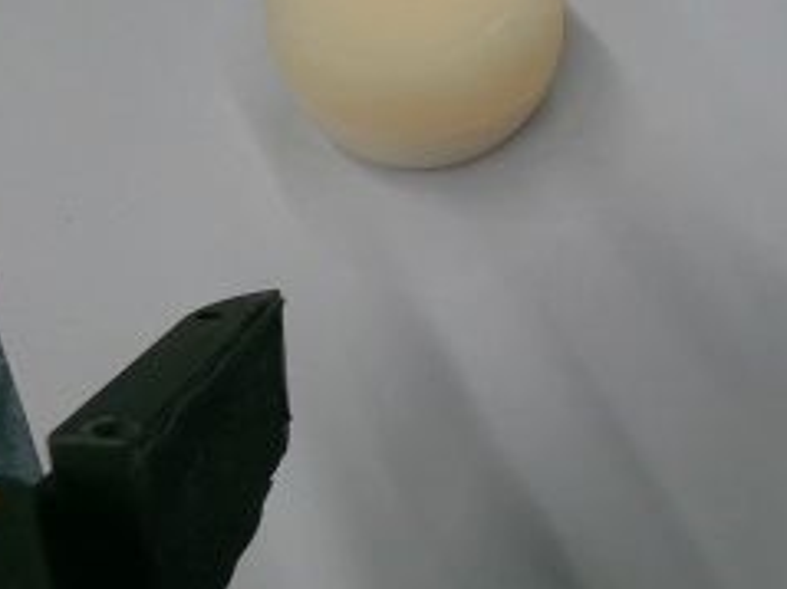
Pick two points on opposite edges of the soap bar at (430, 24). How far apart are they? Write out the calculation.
True size ≈ 6.1 cm
Opposite edges: (265, 24), (561, 24)
Size in the image = 561 - 265 = 296 px
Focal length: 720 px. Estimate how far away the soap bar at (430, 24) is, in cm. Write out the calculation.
Depth = focal length * true size / size in the image = 720 * 6.1 / 296 = 14.8 cm
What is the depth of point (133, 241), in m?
0.163
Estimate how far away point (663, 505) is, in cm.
13.6
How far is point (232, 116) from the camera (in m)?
0.175
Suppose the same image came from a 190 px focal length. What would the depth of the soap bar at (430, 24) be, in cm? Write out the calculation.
Depth = focal length * true size / size in the image = 190 * 6.1 / 296 = 3.9 cm
